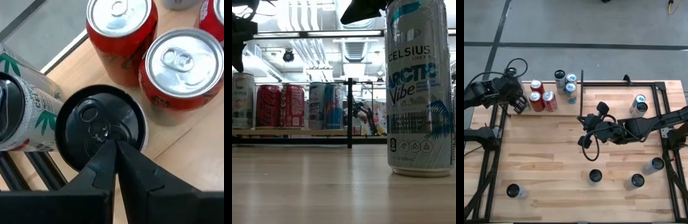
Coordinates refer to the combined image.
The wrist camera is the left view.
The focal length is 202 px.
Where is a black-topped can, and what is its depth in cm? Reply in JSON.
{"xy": [99, 126], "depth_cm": 12.3}
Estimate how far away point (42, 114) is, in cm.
15.0
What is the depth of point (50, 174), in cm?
29.9
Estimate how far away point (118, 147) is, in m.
0.10
